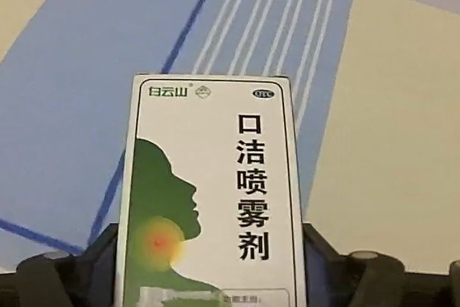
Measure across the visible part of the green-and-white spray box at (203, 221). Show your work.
True size ≈ 5.3 cm
Edges: (120, 221), (301, 221)
Size in the image = 301 − 120 = 181 px
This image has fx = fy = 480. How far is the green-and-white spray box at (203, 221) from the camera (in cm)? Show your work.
Depth = focal length × true size ÷ size in the image = 480 × 5.3 ÷ 181 = 14.1 cm
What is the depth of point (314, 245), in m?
0.129
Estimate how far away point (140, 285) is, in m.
0.128
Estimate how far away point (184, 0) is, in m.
0.228
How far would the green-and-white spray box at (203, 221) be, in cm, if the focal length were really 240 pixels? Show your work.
Depth = focal length × true size ÷ size in the image = 240 × 5.3 ÷ 181 = 7.0 cm
